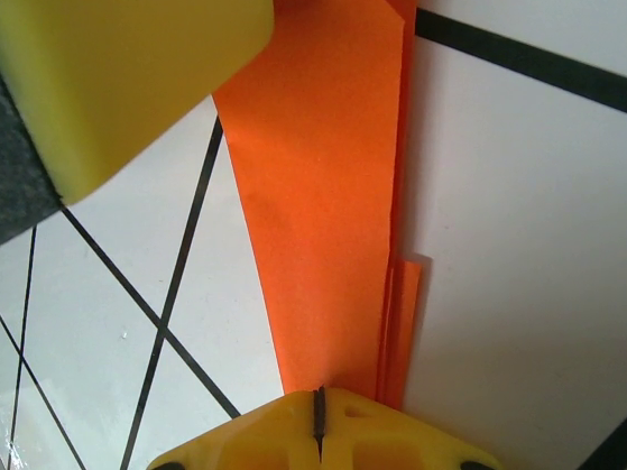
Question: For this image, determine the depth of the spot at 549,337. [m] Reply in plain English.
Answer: The camera is separated from the spot at 549,337 by 0.066 m.

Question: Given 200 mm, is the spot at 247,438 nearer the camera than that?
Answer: yep

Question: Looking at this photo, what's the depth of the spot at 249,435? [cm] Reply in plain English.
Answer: Along the camera's viewing axis, the spot at 249,435 is 7.1 cm out.

